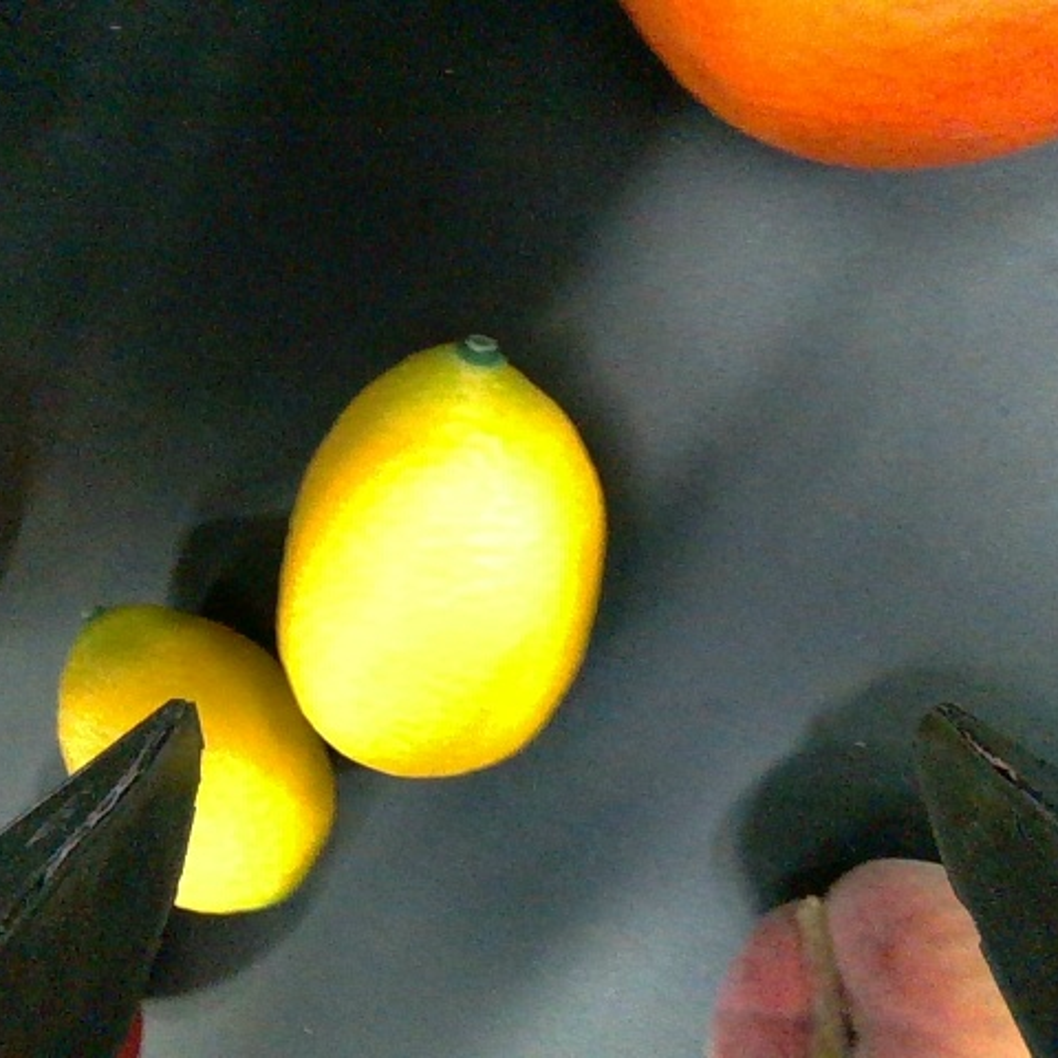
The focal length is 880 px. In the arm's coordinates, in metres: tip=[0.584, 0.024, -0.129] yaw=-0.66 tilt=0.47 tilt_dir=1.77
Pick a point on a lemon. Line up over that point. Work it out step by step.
Lemon: pixel (437, 560)
Spot straight below the gripper: (681, 550)
Offset right in the picture ≈ -0.033 m
Offset up in the picture ≈ 0.008 m
Picture right, in the arm's axes = (cos(yaw), sin(yaw)) = (cos(-0.66), sin(-0.66)) = (0.790, -0.613)
Picture up, in the arm's axes = (-sin(yaw), cos(yaw)) = (0.613, 0.790)
Move = offset right × picture right + offset up × picture up = -0.033 × (0.790, -0.613) + 0.008 × (0.613, 0.790) = (-0.021, 0.027) m
Goal = tip + move = (0.584, 0.024) + (-0.021, 0.027) = (0.563, 0.051) m
Distance to move = √((-0.021)² + 0.027²) = 0.034 m
Already lined up (within 0.02 m)? 0.034 ≥ 0.02, so no
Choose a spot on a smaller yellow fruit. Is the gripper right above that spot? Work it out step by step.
Smaller yellow fruit: pixel (258, 799)
Spot straight below the gripper: (681, 550)
Offset right in the picture ≈ -0.083 m
Offset up in the picture ≈ -0.057 m
Picture right, in the arm's axes = (cos(yaw), sin(yaw)) = (cos(-0.66), sin(-0.66)) = (0.790, -0.613)
Picture up, in the arm's axes = (-sin(yaw), cos(yaw)) = (0.613, 0.790)
Move = offset right × picture right + offset up × picture up = -0.083 × (0.790, -0.613) + (-0.057) × (0.613, 0.790) = (-0.101, 0.006) m
Goal = tip + move = (0.584, 0.024) + (-0.101, 0.006) = (0.483, 0.030) m
Distance to move = √((-0.101)² + 0.006²) = 0.101 m
Lined up (within 0.02 m)? 0.101 ≥ 0.02, so no
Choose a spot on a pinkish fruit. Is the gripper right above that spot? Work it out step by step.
Pinkish fruit: pixel (858, 970)
Spot straight below the gripper: (681, 550)
Offset right in the picture ≈ 0.042 m
Offset up in the picture ≈ -0.071 m
Picture right, in the arm's axes = (cos(yaw), sin(yaw)) = (cos(-0.66), sin(-0.66)) = (0.790, -0.613)
Picture up, in the arm's axes = (-sin(yaw), cos(yaw)) = (0.613, 0.790)
Move = offset right × picture right + offset up × picture up = 0.042 × (0.790, -0.613) + (-0.071) × (0.613, 0.790) = (-0.010, -0.082) m
Goal = tip + move = (0.584, 0.024) + (-0.010, -0.082) = (0.574, -0.058) m
Distance to move = √((-0.010)² + (-0.082)²) = 0.083 m
Lined up (within 0.02 m)? 0.083 ≥ 0.02, so no
